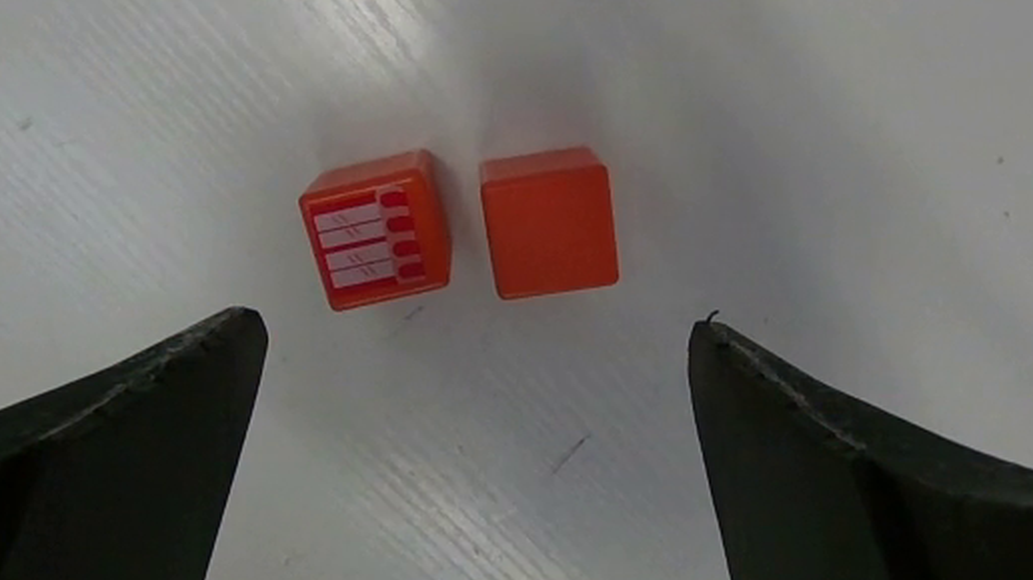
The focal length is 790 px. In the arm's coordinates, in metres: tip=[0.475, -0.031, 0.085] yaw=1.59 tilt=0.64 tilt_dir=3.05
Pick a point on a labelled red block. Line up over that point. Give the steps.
Labelled red block: at (371, 217)
Spot straight below the gripper: (460, 244)
Error right in the picture ≈ -0.021 m
Error up in the picture ≈ 0.014 m
Picture right, in the arm's axes = (cos(yaw), sin(yaw)) = (cos(1.59), sin(1.59)) = (-0.019, 1.000)
Picture up, in the arm's axes = (-sin(yaw), cos(yaw)) = (-1.000, -0.019)
Move = error right · picture right + error up · picture up = -0.021 · (-0.019, 1.000) + 0.014 · (-1.000, -0.019) = (-0.014, -0.021) m
New position = tip + move = (0.475, -0.031) + (-0.014, -0.021) = (0.461, -0.052) m
Distance to move = √((-0.014)² + (-0.021)²) = 0.025 m
Lined up to begin with (within 0.02 m)? 0.025 ≥ 0.02, so no
